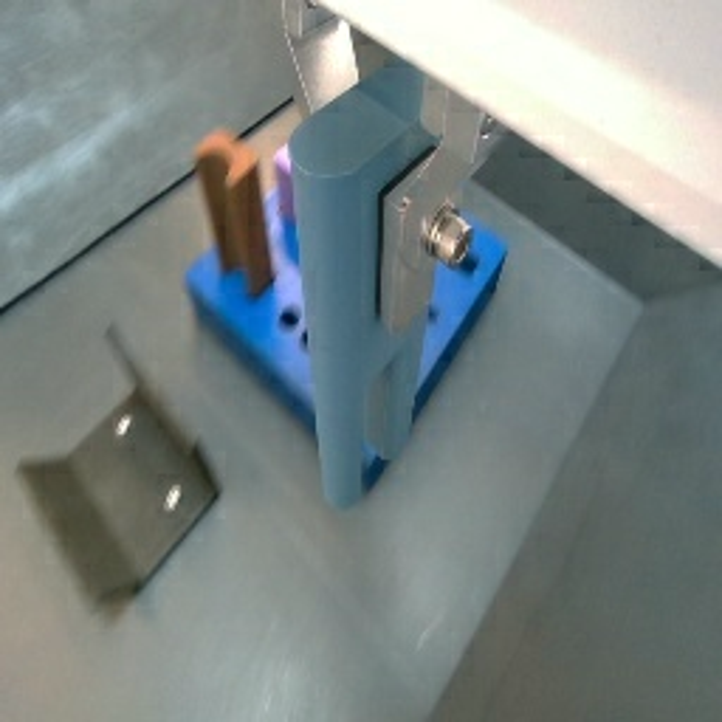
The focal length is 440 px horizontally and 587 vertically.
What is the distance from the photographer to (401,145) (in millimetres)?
112

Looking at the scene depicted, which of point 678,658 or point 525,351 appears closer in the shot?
point 678,658

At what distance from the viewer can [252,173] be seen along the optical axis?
0.338 m

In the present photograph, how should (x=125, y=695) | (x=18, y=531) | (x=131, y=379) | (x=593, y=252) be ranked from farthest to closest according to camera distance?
(x=593, y=252), (x=131, y=379), (x=18, y=531), (x=125, y=695)

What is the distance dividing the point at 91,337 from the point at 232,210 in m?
0.215

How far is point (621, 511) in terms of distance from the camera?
319mm

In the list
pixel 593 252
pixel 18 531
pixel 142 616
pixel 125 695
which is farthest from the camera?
pixel 593 252

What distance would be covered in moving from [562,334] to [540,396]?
68mm

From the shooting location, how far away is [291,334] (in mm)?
391

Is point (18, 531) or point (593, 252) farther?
point (593, 252)

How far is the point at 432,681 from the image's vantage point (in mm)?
320

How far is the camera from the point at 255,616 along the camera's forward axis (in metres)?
0.338

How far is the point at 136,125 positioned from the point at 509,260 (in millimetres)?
454

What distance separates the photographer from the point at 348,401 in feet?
0.512

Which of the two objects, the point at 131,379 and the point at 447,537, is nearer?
the point at 447,537

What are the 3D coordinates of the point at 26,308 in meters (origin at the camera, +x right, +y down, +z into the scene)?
(-0.347, -0.042, 0.463)

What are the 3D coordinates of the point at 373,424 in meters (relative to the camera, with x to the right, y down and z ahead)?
(0.010, 0.022, 0.207)

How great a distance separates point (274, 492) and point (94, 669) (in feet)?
0.529

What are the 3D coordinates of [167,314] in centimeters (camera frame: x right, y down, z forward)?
(-19.5, -3.7, 46.2)

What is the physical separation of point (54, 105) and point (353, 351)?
1.690 ft

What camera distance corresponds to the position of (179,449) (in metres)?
0.386

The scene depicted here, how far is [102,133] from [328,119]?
1.655 feet

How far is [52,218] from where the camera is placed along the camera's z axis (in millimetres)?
479
